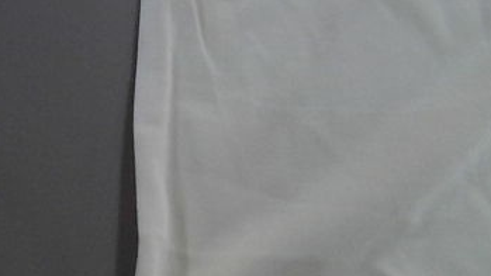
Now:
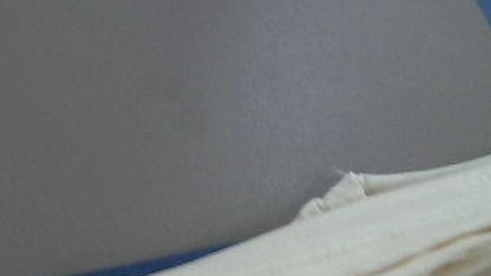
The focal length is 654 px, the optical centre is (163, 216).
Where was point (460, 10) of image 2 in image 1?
out of view
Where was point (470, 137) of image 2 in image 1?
out of view
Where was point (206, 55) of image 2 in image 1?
out of view
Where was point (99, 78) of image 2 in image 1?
out of view
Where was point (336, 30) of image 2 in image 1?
out of view
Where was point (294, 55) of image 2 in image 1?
out of view
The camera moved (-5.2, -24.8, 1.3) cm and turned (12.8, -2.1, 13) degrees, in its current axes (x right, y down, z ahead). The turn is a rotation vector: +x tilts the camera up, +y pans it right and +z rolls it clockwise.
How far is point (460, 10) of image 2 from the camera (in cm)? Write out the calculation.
Same point in image 1: out of view, so can't triangulate
Depth ≈ 33.9 cm
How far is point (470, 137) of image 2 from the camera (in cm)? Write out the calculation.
Same point in image 1: out of view, so can't triangulate
Depth ≈ 31.0 cm
